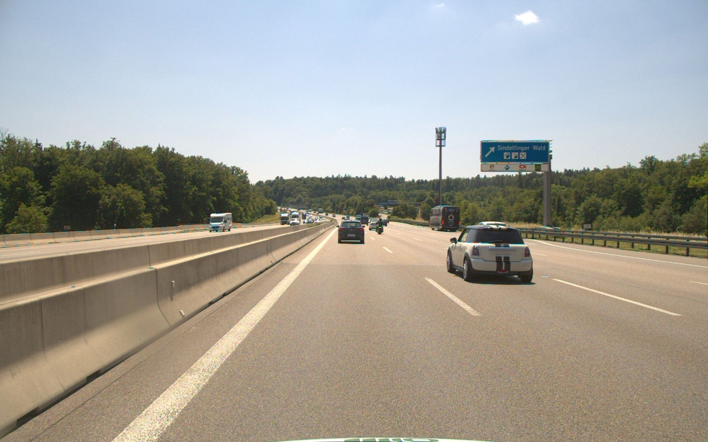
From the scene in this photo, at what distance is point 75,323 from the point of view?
5527mm

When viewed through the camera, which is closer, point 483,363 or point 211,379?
point 211,379

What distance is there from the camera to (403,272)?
698 inches

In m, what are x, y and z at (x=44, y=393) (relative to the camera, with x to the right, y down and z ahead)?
(-2.48, 1.32, 4.68)

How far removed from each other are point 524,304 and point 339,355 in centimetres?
534

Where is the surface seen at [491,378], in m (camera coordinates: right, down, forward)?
(1.31, 1.53, 5.93)

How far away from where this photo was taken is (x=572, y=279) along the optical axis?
16.0 meters

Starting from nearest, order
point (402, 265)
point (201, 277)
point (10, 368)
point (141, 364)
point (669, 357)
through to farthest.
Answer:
point (10, 368)
point (141, 364)
point (669, 357)
point (201, 277)
point (402, 265)

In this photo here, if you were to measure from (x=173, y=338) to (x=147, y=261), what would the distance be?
19.9 ft

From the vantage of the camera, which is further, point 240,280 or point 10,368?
point 240,280

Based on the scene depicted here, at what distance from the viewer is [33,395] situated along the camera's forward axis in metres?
4.55

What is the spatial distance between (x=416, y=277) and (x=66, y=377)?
11827 mm

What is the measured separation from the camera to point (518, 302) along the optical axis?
1143 cm

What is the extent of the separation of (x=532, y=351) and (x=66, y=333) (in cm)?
501

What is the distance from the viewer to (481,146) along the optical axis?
5928 centimetres

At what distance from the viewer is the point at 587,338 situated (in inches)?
311

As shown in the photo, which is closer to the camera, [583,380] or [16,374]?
[16,374]

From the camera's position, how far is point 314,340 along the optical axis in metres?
7.66

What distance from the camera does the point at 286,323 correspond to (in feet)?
29.5

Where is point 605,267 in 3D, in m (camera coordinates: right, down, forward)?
(8.62, 1.67, 20.88)

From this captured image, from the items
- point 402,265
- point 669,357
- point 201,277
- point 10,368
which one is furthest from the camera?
point 402,265

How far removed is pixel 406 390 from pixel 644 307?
24.8ft

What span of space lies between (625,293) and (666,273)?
21.8 ft
